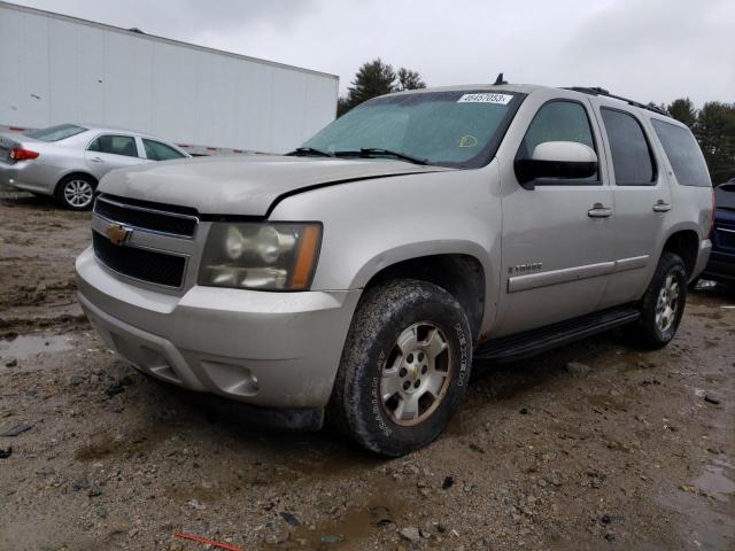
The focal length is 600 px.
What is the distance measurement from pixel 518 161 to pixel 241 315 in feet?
5.43

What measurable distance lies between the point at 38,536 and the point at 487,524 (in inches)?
61.4

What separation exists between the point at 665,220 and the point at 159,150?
8552 millimetres

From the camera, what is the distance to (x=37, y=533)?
200 cm

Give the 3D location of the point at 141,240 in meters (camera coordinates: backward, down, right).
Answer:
(-2.39, -0.14, -0.90)

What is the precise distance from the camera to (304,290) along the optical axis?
2.16 m

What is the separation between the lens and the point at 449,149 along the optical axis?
3.04 m

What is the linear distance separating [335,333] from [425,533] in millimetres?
784

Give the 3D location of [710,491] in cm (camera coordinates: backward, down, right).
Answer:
(-262, 95, 150)

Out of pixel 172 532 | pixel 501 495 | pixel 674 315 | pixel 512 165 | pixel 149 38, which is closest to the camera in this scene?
pixel 172 532

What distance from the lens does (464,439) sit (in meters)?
2.88

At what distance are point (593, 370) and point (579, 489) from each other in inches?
68.3

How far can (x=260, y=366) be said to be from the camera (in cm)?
216

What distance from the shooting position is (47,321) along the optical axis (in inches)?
164

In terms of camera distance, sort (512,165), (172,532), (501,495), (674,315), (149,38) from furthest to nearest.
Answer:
1. (149,38)
2. (674,315)
3. (512,165)
4. (501,495)
5. (172,532)

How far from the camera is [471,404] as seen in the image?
3.32 m

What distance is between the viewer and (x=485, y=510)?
2314mm

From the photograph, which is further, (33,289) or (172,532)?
(33,289)

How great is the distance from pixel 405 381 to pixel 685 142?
360 centimetres

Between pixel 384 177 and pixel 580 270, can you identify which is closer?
pixel 384 177

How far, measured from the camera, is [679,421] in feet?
11.0

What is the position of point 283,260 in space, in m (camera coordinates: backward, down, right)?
(-2.15, -0.06, -0.30)

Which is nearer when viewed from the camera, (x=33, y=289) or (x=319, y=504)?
(x=319, y=504)
